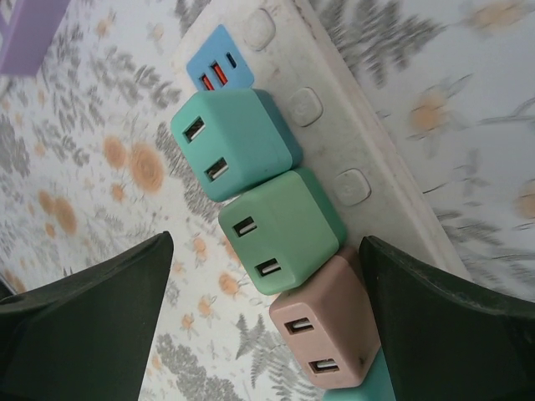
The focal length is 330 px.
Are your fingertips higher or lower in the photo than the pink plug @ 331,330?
In the photo, the fingertips appear higher than the pink plug @ 331,330.
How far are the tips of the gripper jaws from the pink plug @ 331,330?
Estimated at 47 millimetres.
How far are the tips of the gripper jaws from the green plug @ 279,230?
Estimated at 23 millimetres.
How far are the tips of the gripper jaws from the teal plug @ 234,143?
Estimated at 47 millimetres.
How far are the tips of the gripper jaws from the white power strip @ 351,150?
Estimated at 55 millimetres.
